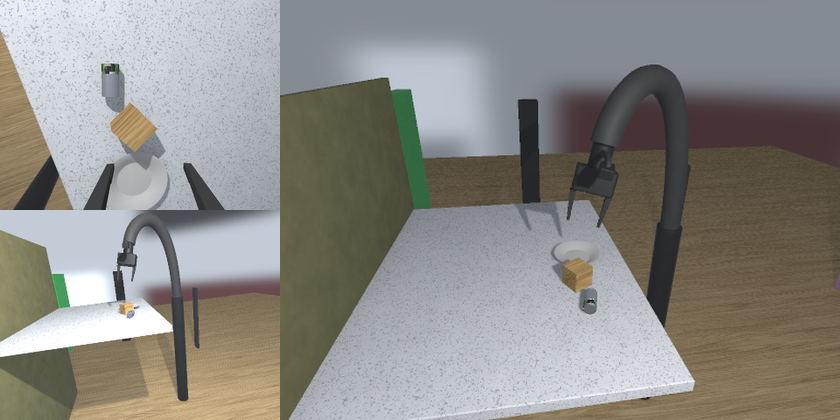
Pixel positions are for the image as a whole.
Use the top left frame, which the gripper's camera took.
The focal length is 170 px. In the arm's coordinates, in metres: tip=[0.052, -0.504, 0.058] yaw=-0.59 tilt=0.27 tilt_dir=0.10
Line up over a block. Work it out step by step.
Block: pixel (132, 127)
Going straight down, the gripper lands at: (129, 129)
Gap right in the picture ≈ 0.005 m
Gap up in the picture ≈ 0.003 m
Picture right, in the arm's axes = (cos(yaw), sin(yaw)) = (cos(-0.59), sin(-0.59)) = (0.831, -0.556)
Picture up, in the arm's axes = (-sin(yaw), cos(yaw)) = (0.556, 0.831)
Move = gap right · picture right + gap up · picture up = 0.005 · (0.831, -0.556) + 0.003 · (0.556, 0.831) = (0.006, 0.000) m
Goal = tip + move = (0.052, -0.504) + (0.006, 0.000) = (0.058, -0.504) m
Distance to move = √(0.006² + 0.000²) = 0.006 m
Lined up to begin with (within 0.02 m)? 0.006 < 0.02, so yes
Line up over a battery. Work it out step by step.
Battery: pixel (110, 80)
Going straight down, the gripper lands at: (129, 129)
Gap right in the picture ≈ -0.030 m
Gap up in the picture ≈ 0.086 m
Picture right, in the arm's axes = (cos(yaw), sin(yaw)) = (cos(-0.59), sin(-0.59)) = (0.831, -0.556)
Picture up, in the arm's axes = (-sin(yaw), cos(yaw)) = (0.556, 0.831)
Move = gap right · picture right + gap up · picture up = -0.030 · (0.831, -0.556) + 0.086 · (0.556, 0.831) = (0.023, 0.088) m
Goal = tip + move = (0.052, -0.504) + (0.023, 0.088) = (0.075, -0.416) m
Distance to move = √(0.023² + 0.088²) = 0.091 m
Lined up to begin with (within 0.02 m)? 0.091 ≥ 0.02, so no
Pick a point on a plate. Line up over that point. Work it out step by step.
Plate: pixel (137, 182)
Going straight down, the gripper lands at: (129, 129)
Gap right in the picture ≈ 0.026 m
Gap up in the picture ≈ -0.141 m
Picture right, in the arm's axes = (cos(yaw), sin(yaw)) = (cos(-0.59), sin(-0.59)) = (0.831, -0.556)
Picture up, in the arm's axes = (-sin(yaw), cos(yaw)) = (0.556, 0.831)
Move = gap right · picture right + gap up · picture up = 0.026 · (0.831, -0.556) + (-0.141) · (0.556, 0.831) = (-0.057, -0.132) m
Goal = tip + move = (0.052, -0.504) + (-0.057, -0.132) = (-0.005, -0.636) m
Distance to move = √((-0.057)² + (-0.132)²) = 0.144 m
Lined up to begin with (within 0.02 m)? 0.144 ≥ 0.02, so no
